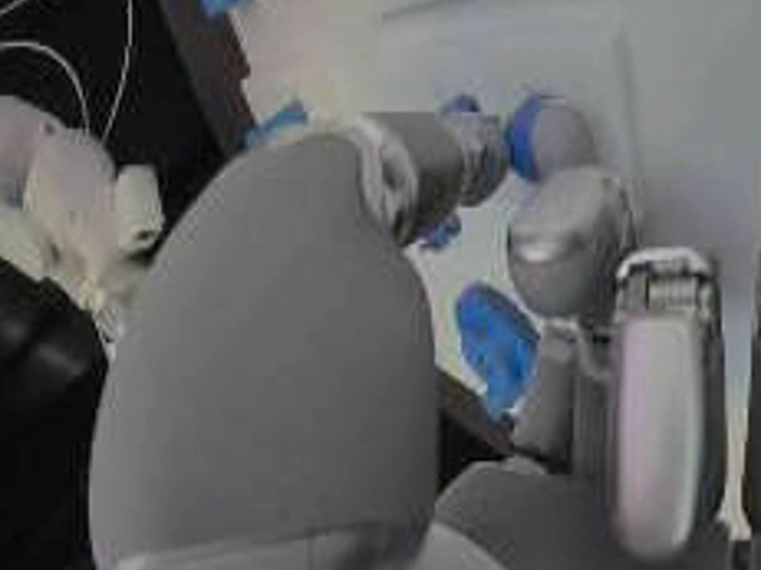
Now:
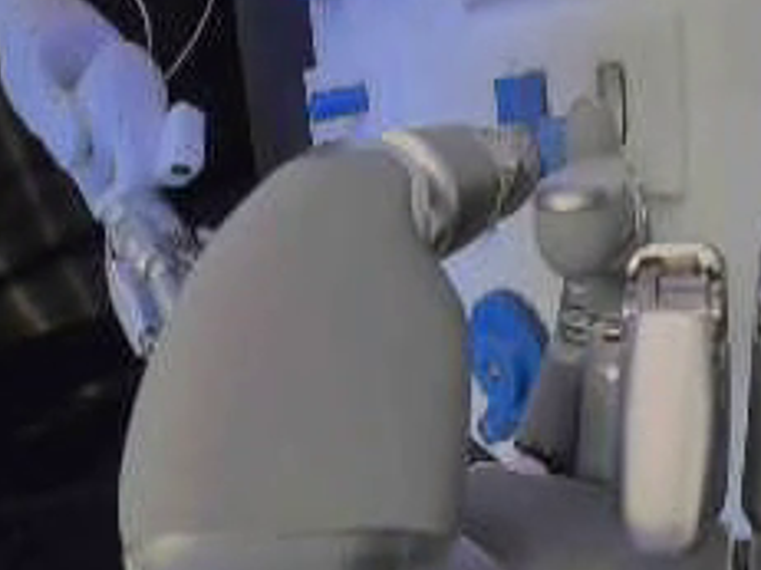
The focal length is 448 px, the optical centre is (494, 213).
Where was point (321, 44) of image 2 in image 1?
[249, 55]
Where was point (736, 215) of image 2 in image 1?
[706, 234]
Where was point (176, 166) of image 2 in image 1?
[138, 233]
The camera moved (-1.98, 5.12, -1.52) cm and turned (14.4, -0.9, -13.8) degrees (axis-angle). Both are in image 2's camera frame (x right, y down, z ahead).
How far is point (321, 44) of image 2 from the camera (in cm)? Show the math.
Match in image 1: (249, 55)
Lens distortion: too large to triangulate
Estimated depth ≈ 34.7 cm
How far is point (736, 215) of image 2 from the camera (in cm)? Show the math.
Match in image 1: (706, 234)
Lens distortion: too large to triangulate
Estimated depth ≈ 13.5 cm
